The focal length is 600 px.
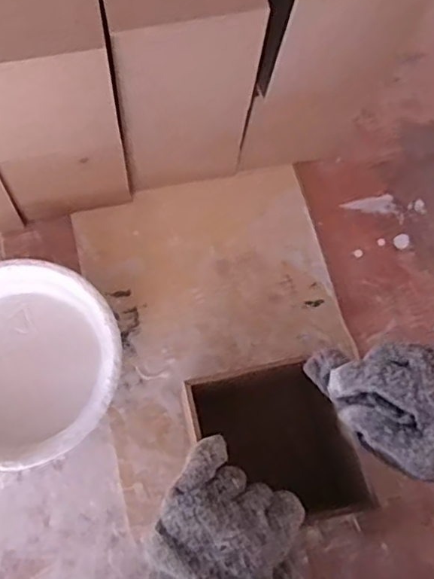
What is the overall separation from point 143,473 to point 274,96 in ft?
1.100

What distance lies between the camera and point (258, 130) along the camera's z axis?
545 mm

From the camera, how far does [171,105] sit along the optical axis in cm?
47.9

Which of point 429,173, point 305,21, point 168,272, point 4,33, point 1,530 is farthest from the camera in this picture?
point 429,173

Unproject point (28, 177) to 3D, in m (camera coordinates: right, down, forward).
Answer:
(-0.169, -0.100, 0.521)

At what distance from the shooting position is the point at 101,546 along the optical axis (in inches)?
19.01

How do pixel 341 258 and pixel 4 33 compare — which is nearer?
pixel 4 33

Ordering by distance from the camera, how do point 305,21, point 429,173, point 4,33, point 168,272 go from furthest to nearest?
point 429,173 → point 168,272 → point 305,21 → point 4,33

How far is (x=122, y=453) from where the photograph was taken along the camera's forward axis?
505 mm

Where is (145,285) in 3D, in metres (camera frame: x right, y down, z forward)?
(-0.069, -0.003, 0.565)

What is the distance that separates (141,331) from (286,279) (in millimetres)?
147

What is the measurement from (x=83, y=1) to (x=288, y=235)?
29.1 centimetres

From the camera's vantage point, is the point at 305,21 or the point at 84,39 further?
the point at 305,21

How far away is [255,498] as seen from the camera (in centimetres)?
38.7

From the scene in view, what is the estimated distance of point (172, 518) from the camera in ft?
1.234

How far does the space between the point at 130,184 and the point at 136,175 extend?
0.54 inches

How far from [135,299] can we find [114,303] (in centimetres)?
1.9

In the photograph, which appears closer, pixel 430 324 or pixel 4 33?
pixel 4 33

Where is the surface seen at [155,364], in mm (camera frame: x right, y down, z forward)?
(-57, 68, 537)

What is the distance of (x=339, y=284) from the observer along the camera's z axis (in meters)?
0.581

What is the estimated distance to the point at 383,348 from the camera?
16.01 inches

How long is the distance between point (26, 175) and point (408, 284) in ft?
1.212

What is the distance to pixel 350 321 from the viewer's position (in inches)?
22.39
